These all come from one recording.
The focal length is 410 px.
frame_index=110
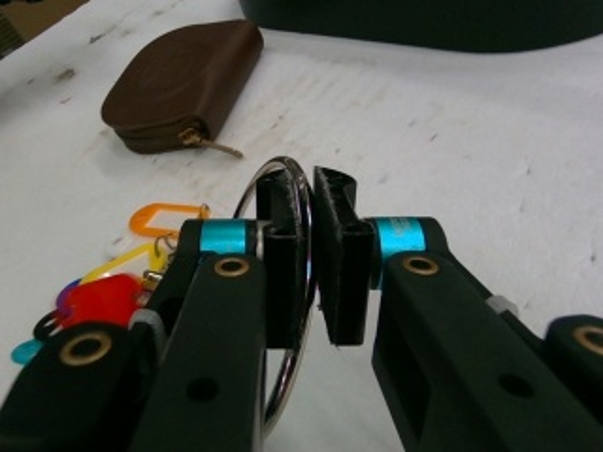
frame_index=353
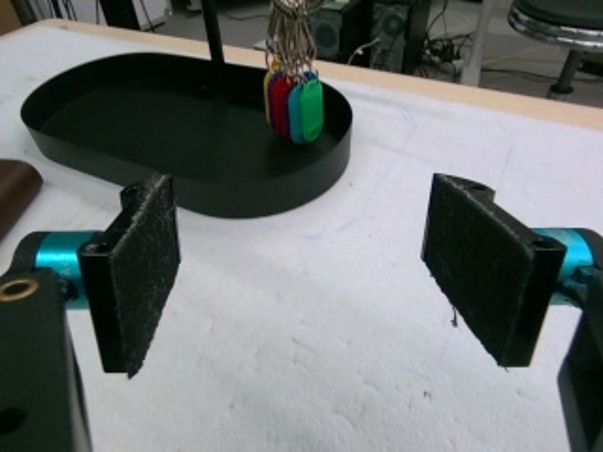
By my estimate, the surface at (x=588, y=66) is 168.8 centimeters from the camera.
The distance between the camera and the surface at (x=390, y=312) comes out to 21.3 centimeters.
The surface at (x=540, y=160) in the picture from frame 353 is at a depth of 29.9 centimeters.
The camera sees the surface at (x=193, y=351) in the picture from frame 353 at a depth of 19.9 centimeters.
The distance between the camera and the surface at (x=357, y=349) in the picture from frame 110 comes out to 14.1 centimeters.
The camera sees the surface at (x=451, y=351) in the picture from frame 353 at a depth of 19.7 centimeters.
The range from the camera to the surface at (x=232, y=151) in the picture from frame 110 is 21.8 centimeters.
